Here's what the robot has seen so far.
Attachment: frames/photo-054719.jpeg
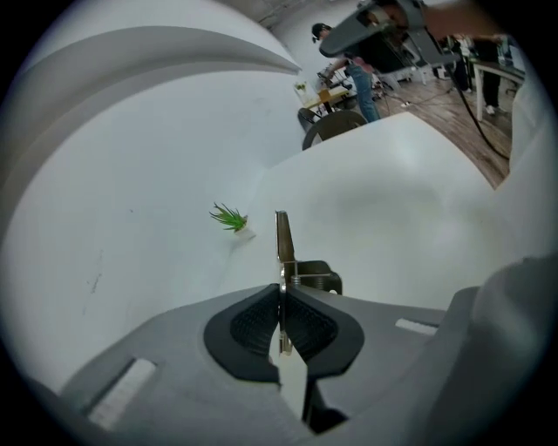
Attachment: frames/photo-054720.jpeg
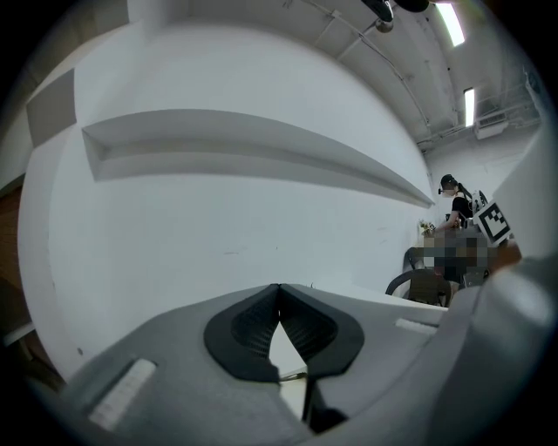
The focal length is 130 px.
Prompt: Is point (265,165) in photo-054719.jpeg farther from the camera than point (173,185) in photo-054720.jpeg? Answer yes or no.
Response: Yes.

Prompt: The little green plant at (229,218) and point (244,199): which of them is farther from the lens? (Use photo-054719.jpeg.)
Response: Point (244,199).

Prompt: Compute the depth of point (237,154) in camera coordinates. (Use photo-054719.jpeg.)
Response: 0.479 m.

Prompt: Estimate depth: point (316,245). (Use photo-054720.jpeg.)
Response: 0.599 m.

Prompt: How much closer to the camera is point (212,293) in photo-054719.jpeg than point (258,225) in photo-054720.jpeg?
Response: 0.183 m.

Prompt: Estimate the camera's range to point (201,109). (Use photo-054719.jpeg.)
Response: 0.364 m.

